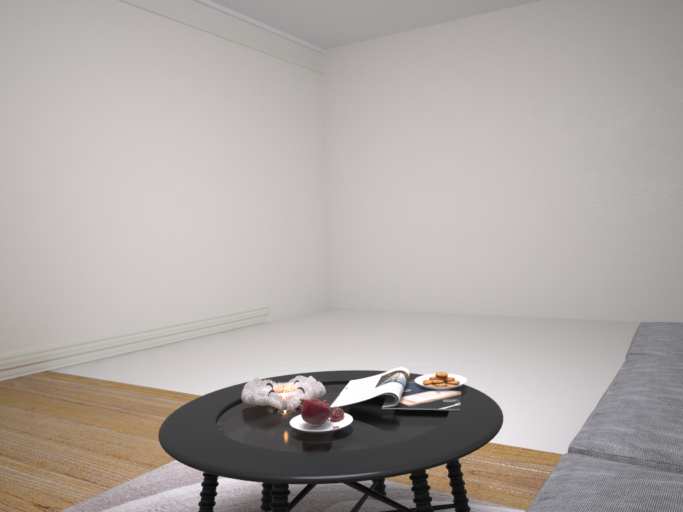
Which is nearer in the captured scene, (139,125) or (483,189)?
(139,125)

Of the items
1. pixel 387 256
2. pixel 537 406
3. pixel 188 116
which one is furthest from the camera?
pixel 387 256

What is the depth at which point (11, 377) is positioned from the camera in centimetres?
410

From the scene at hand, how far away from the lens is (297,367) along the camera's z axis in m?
4.21

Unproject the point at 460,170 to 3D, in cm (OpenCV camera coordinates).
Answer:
(105, -95, 649)

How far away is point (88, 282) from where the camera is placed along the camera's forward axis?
461 centimetres

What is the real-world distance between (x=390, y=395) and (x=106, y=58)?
420 cm

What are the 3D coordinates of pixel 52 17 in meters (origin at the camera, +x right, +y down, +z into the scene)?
(-2.32, -1.77, 4.37)

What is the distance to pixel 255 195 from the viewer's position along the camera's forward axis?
6265 millimetres

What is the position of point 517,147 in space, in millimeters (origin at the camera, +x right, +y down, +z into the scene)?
(1589, -1142, 6149)

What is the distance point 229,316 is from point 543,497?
504cm

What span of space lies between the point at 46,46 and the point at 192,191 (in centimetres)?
168

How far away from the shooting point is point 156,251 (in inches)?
203

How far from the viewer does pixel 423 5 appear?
19.6 feet

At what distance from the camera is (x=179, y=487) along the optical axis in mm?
2205

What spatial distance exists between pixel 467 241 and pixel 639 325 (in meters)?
3.89

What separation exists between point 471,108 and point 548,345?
2.89m

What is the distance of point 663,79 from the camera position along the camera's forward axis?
17.8 feet

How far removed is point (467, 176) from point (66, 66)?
3959 millimetres

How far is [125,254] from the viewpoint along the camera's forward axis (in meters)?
4.90

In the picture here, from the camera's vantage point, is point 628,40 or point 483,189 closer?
point 628,40

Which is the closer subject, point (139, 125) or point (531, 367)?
point (531, 367)

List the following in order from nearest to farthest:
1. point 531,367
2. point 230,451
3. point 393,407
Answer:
point 230,451, point 393,407, point 531,367
